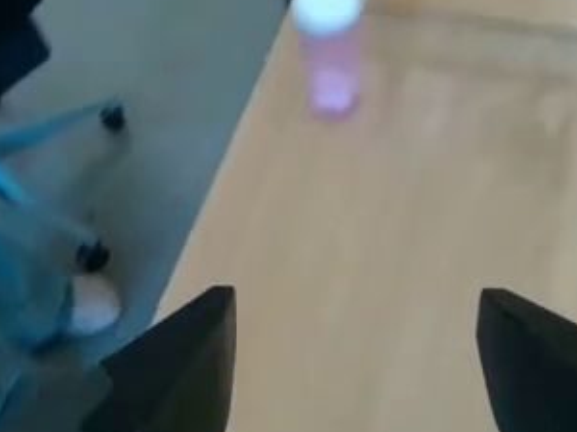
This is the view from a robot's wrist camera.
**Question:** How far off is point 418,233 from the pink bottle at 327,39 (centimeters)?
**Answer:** Best guess: 8.7 cm.

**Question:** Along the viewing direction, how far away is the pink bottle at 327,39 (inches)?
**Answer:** Estimated at 9.8 in.

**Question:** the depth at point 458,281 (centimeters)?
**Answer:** Its depth is about 24.1 cm.

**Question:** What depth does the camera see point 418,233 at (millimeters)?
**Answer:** The camera is 255 mm from point 418,233.

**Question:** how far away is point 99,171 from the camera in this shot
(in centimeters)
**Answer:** That's 150.1 cm.

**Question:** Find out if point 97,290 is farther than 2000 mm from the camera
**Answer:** No.

